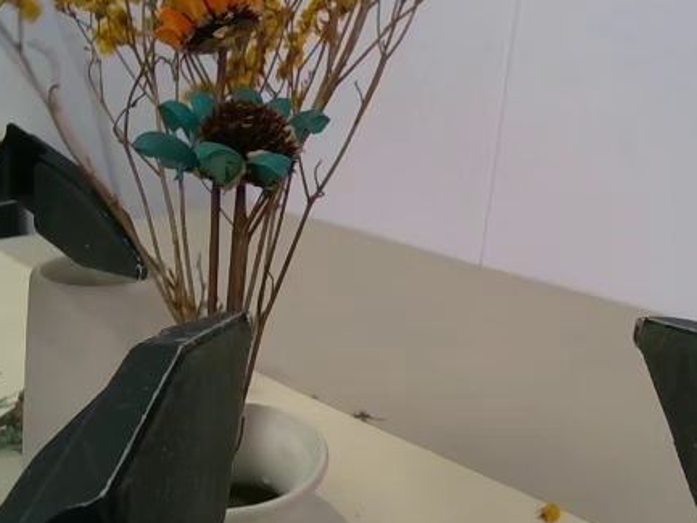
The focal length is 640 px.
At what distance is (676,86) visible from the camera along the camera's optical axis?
0.575 meters

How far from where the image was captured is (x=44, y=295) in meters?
0.268

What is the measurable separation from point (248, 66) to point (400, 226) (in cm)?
57.7

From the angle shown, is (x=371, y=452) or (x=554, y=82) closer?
(x=371, y=452)

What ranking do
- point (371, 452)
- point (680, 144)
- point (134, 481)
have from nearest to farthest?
point (134, 481) → point (371, 452) → point (680, 144)

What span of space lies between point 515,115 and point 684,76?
171 mm

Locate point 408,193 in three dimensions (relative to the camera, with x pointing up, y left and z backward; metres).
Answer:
(0.082, -0.073, -0.767)

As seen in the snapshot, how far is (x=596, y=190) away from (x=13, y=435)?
546 mm

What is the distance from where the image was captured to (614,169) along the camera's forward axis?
24.49 inches

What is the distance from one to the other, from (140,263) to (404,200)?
585 mm

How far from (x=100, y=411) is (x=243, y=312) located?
37 mm

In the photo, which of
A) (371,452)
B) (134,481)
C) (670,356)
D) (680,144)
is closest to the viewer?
(134,481)

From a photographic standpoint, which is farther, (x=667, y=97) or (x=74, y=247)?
(x=667, y=97)

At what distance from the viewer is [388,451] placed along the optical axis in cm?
41.7

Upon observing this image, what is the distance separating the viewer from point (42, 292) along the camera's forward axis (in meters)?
0.268

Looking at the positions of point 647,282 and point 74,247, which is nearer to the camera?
point 74,247

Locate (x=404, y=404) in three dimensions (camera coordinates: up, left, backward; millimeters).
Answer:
(-108, -43, -475)

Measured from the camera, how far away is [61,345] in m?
0.274

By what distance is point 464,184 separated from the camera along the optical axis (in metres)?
0.723

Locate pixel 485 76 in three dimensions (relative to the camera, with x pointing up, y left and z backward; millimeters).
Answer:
(203, -151, -689)

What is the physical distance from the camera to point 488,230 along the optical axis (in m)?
0.713

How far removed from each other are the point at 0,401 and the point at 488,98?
1.758 ft

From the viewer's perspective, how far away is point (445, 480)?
1.281 feet
